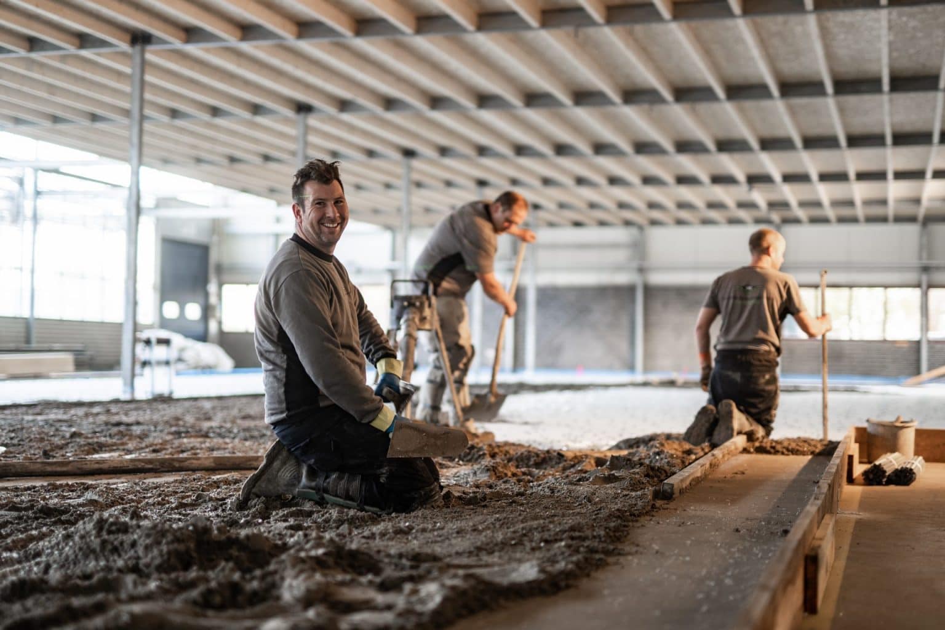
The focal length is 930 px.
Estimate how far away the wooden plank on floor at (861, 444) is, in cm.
650.0
